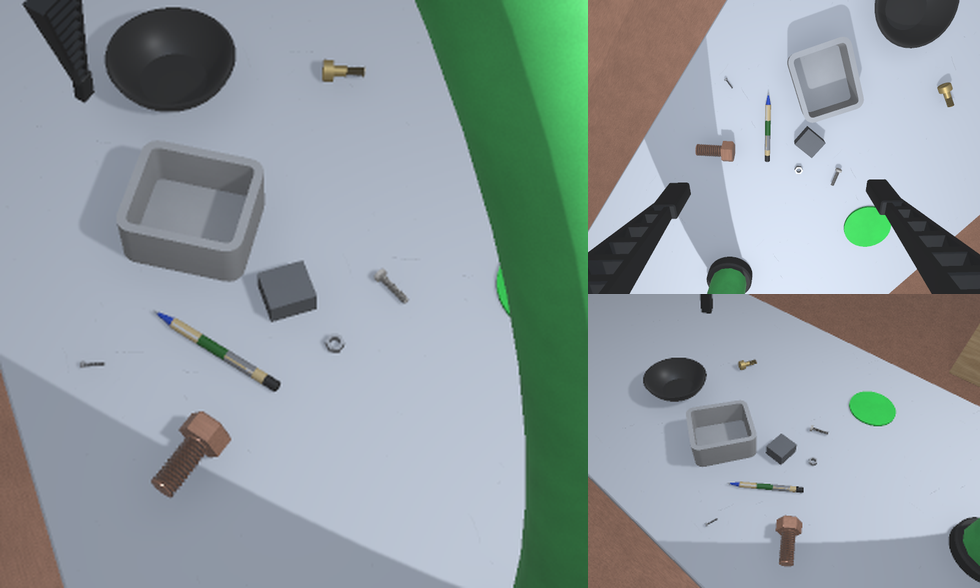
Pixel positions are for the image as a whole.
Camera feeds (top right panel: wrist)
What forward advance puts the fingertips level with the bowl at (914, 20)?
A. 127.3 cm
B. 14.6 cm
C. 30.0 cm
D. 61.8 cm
C. 30.0 cm

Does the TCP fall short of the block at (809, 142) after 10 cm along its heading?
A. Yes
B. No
A. Yes

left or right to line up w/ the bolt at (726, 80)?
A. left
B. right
A. left

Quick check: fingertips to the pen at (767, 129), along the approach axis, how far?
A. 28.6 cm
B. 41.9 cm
A. 28.6 cm

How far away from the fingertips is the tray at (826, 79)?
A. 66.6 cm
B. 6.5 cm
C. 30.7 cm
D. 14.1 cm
C. 30.7 cm

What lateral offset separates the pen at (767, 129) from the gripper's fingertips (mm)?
17 mm to the left

